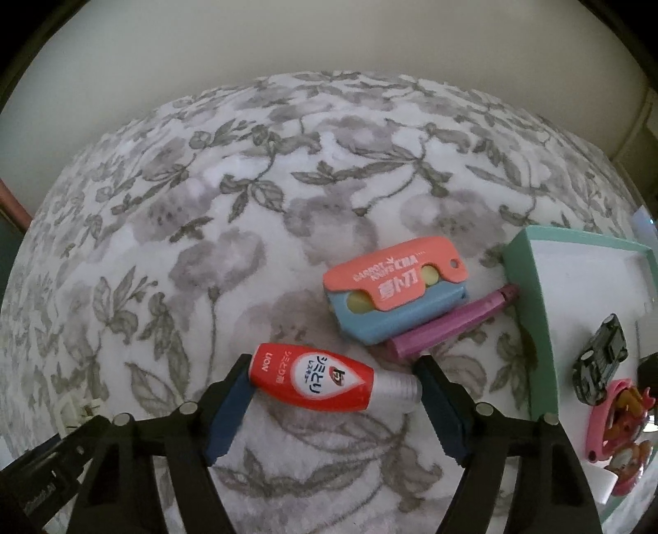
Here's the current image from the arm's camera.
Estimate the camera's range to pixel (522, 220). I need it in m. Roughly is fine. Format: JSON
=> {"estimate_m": 0.15}
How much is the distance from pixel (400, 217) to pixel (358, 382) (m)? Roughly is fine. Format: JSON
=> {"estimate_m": 0.11}
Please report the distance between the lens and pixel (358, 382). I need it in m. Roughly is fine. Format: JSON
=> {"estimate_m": 0.09}
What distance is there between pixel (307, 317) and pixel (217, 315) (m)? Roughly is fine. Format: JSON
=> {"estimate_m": 0.05}
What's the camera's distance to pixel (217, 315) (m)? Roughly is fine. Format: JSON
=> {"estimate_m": 0.13}
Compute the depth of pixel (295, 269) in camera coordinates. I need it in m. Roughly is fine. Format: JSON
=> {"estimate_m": 0.14}
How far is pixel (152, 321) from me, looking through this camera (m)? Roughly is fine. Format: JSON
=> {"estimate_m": 0.13}
